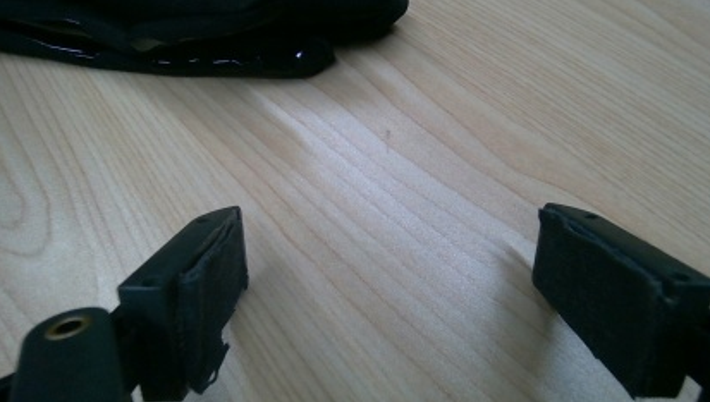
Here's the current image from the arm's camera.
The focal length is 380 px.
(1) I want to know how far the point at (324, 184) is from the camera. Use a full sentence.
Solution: The point at (324, 184) has a depth from the camera of 11.8 cm.
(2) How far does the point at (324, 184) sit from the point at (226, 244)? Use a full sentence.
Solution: Measured point to point, the point at (226, 244) and the point at (324, 184) are 5.1 cm apart.
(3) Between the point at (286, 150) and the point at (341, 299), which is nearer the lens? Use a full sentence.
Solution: Between the point at (341, 299) and the point at (286, 150), the one that comes first in depth is the point at (341, 299).
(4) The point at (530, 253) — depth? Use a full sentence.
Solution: The image puts the point at (530, 253) at a depth of 10.7 cm.
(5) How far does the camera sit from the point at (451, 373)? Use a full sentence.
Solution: The distance between the camera and the point at (451, 373) comes out to 9.2 cm.
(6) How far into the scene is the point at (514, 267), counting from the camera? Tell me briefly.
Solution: The camera depth at the point at (514, 267) is 10.5 cm.
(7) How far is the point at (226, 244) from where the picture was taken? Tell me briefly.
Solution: The point at (226, 244) is at a depth of 7.1 cm.
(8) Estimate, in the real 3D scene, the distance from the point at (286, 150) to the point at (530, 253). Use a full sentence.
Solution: distance from the point at (286, 150) to the point at (530, 253) is roughly 8.2 cm
